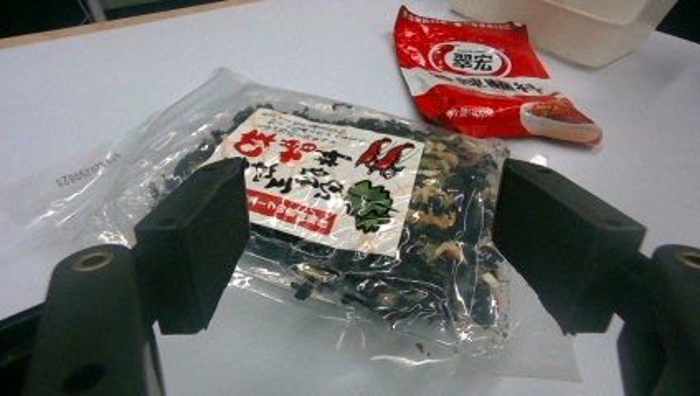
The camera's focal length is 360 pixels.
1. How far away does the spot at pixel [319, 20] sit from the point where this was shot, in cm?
43.2
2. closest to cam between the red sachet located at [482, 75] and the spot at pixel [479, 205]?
spot at pixel [479, 205]
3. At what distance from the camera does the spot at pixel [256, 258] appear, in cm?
17.6
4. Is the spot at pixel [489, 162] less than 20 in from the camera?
Yep.
